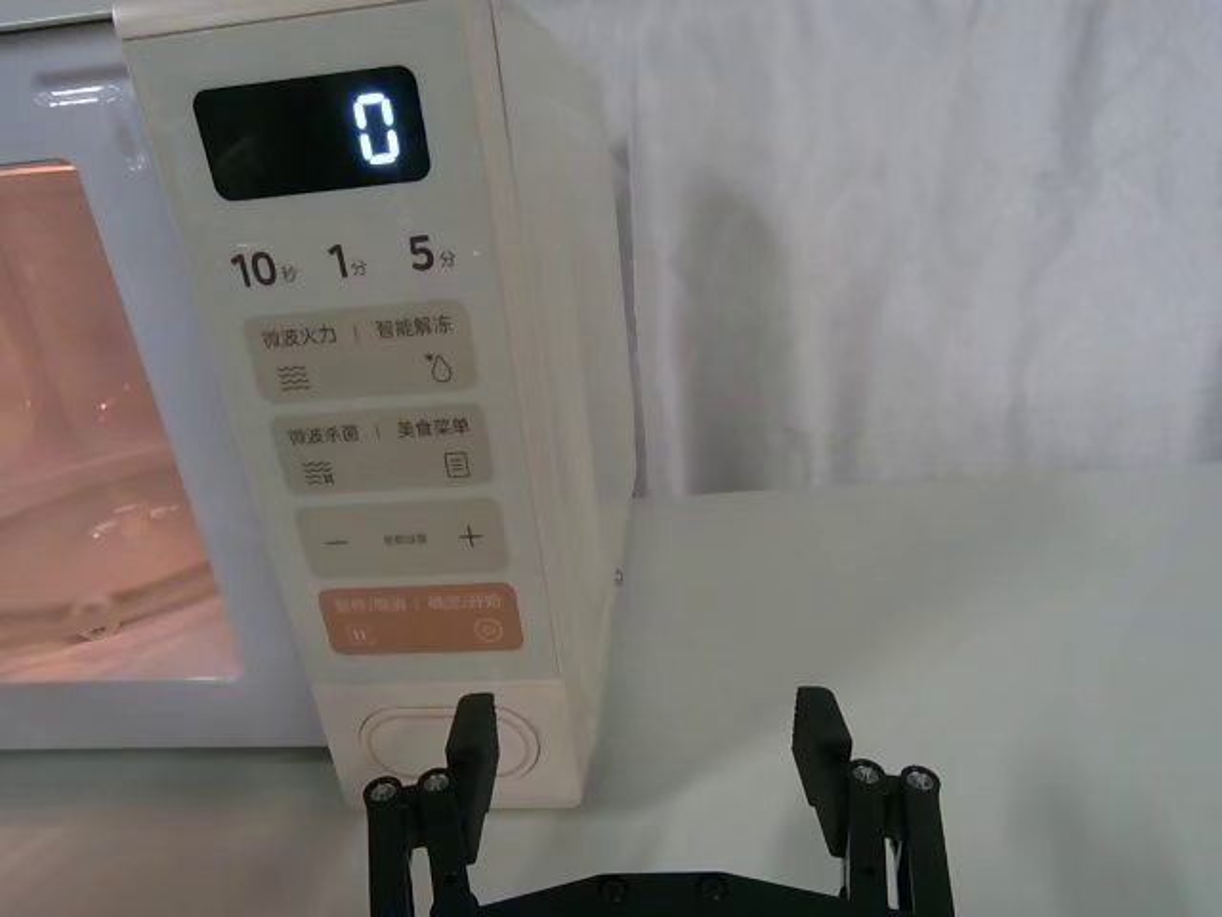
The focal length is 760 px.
Sanity check: how long is the digital display at (x=312, y=134) really?
about 2.1 inches
What distance is the digital display at (x=312, y=134) from the camera at?
about 6.7 inches
